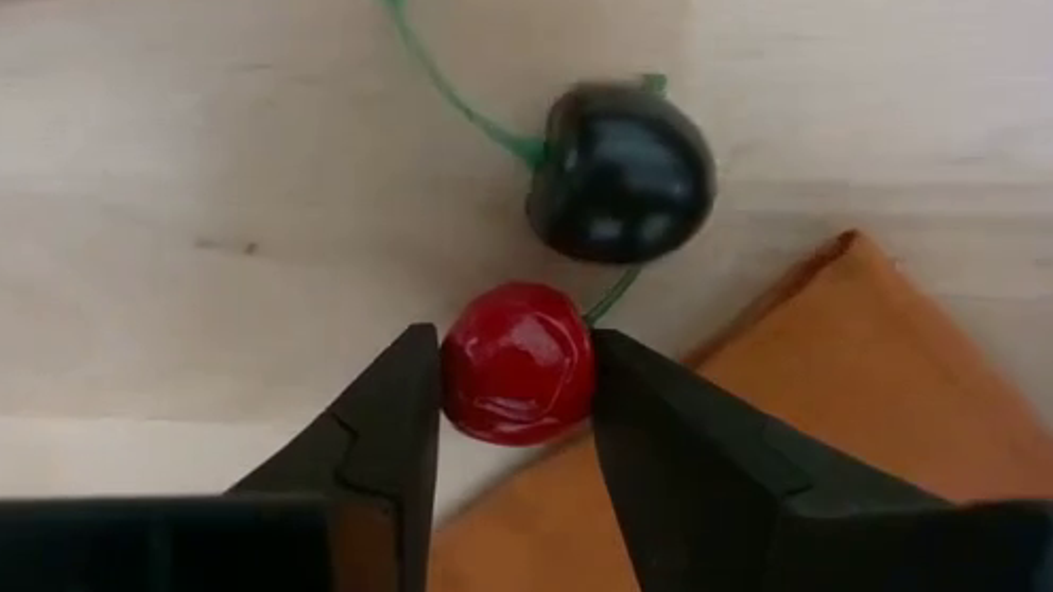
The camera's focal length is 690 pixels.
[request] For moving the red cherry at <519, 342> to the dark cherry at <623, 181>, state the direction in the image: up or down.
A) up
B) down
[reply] A
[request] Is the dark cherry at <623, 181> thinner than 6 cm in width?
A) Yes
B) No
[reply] A
